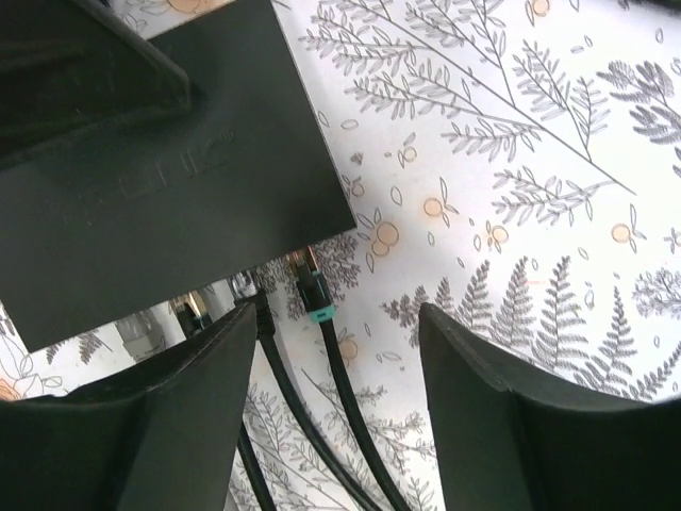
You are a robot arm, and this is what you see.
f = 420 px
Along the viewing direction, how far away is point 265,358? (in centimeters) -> 21
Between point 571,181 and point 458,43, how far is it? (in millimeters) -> 80
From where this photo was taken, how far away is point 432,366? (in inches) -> 5
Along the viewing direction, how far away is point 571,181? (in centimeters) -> 19
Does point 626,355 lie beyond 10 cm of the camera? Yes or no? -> yes
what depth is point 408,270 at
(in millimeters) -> 199
